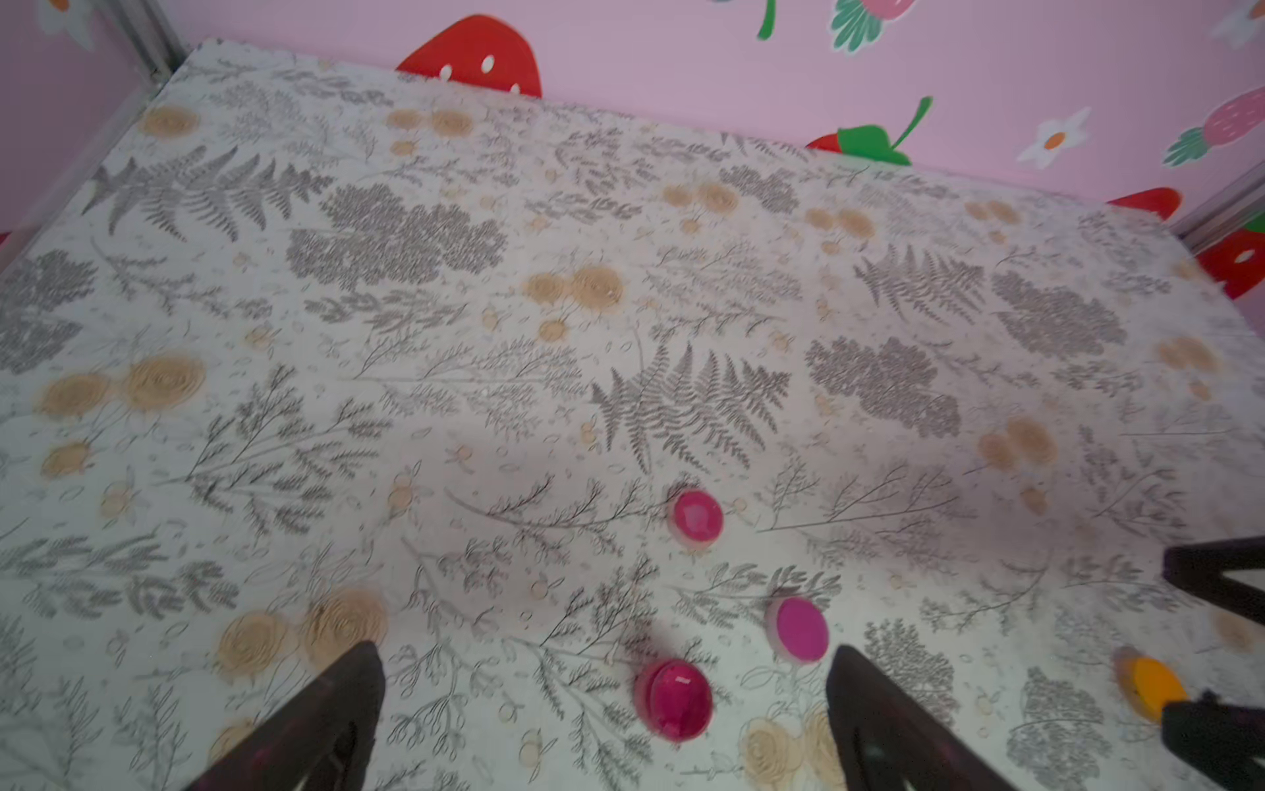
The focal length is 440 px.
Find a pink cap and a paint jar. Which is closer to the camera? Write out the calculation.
Pink cap: at (797, 621), depth ≈ 24.2 cm
Paint jar: at (669, 690), depth ≈ 20.3 cm
Compare the depths: 20.3 < 24.2
Answer: paint jar
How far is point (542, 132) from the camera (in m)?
0.423
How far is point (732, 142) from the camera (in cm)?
47.3
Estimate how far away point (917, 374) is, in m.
0.350
